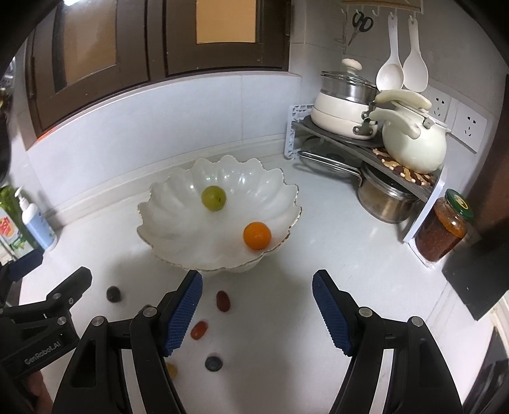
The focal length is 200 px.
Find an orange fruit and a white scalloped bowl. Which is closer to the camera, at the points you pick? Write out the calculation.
Orange fruit: at (257, 235), depth ~ 29.8 cm
White scalloped bowl: at (165, 210), depth ~ 35.4 cm
Depths: 29.8 < 35.4
Closer to the camera: orange fruit
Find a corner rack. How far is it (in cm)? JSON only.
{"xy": [369, 150], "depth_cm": 35.8}
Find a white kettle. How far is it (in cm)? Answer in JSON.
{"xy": [414, 143], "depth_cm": 25.5}
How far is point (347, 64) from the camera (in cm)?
30.4
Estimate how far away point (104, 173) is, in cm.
36.5
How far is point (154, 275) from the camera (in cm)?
28.5
